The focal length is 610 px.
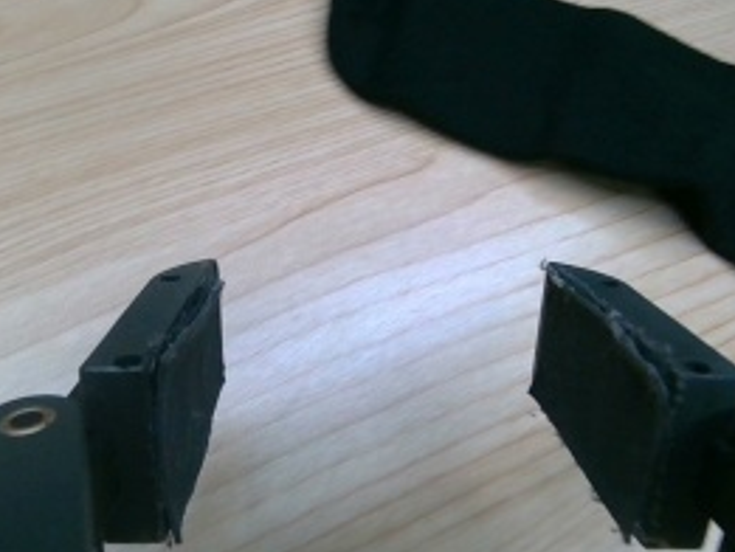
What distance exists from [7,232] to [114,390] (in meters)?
0.089

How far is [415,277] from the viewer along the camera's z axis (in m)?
0.144

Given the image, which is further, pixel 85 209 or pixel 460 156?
pixel 460 156

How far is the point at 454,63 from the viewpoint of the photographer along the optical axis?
0.178 meters

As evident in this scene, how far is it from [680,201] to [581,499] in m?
0.091

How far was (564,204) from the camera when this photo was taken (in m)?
0.164

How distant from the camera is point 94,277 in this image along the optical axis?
0.426 ft

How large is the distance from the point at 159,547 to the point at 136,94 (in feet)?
0.380

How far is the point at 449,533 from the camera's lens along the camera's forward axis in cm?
11.4

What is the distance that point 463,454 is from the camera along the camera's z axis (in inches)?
4.82

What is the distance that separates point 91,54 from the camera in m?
0.167

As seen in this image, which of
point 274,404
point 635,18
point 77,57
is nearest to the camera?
point 274,404

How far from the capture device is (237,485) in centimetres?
11.2

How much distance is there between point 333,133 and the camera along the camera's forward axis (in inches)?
6.48

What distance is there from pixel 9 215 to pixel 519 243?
0.121m

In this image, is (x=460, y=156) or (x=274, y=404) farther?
(x=460, y=156)

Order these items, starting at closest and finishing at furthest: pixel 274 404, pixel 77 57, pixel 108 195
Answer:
pixel 274 404 < pixel 108 195 < pixel 77 57

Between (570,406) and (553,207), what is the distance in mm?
83

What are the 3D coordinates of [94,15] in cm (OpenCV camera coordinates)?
(-8.2, -7.8, 17.6)

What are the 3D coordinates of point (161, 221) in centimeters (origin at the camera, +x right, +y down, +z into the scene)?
(-4.8, -1.3, 14.1)

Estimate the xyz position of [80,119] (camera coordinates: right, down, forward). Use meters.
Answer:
(-0.075, -0.041, 0.154)

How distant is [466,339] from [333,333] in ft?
0.096
